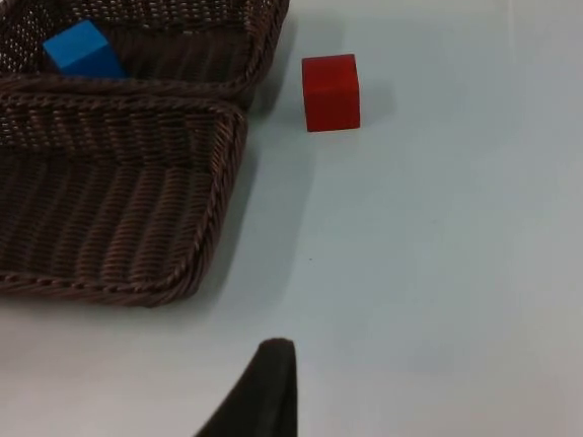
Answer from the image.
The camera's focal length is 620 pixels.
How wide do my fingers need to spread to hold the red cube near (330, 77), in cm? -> Approximately 4.8 cm.
